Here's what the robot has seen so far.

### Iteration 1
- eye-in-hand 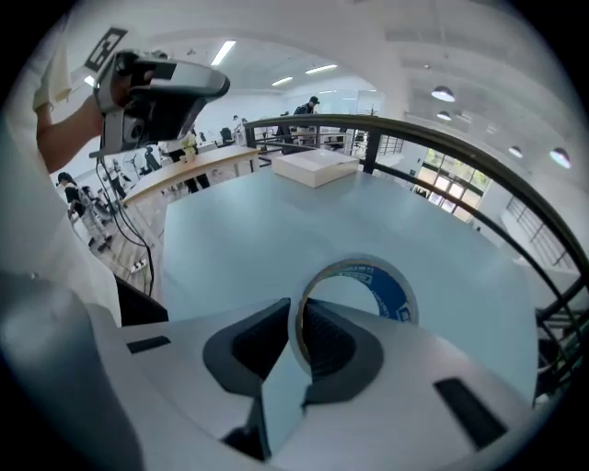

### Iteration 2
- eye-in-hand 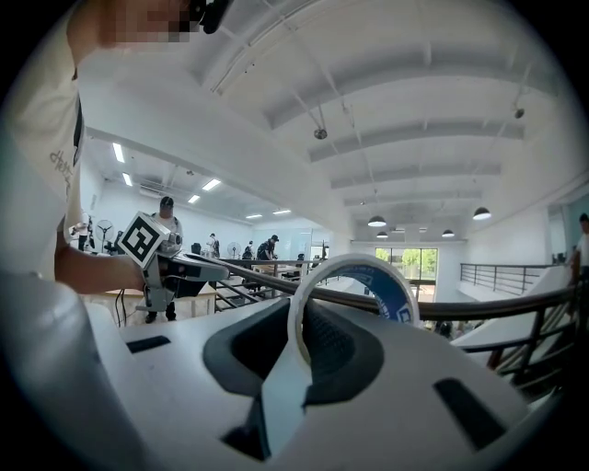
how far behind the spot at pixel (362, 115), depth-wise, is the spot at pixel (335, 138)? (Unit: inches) 28.8
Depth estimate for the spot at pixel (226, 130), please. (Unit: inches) 71.0
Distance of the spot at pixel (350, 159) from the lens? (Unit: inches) 132.8
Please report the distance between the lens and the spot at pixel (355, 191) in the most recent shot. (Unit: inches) 186.6
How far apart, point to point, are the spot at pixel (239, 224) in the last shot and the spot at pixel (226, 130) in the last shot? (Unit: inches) 191.1
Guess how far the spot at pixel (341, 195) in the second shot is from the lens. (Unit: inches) 204.2
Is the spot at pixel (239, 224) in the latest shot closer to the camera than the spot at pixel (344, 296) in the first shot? No.
